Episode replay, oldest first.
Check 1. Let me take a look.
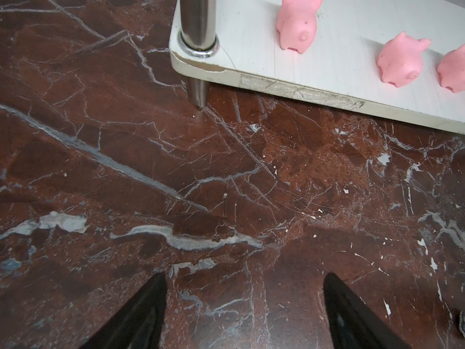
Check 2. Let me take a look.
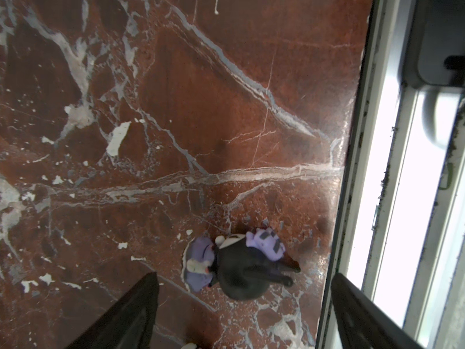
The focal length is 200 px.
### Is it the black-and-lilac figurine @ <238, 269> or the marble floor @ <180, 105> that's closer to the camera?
the black-and-lilac figurine

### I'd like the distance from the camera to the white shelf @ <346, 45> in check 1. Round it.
18 cm

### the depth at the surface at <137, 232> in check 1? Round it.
17 cm

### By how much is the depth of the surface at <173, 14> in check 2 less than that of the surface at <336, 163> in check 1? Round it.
10 cm

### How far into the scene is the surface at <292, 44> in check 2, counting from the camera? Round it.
11 cm

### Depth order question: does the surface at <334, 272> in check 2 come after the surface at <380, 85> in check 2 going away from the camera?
yes

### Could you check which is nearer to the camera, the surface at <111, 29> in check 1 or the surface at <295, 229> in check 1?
the surface at <295, 229> in check 1

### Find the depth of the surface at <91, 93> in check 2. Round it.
14 cm

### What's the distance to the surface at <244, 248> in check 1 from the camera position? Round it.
18 cm

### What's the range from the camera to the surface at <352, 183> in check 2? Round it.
11 cm

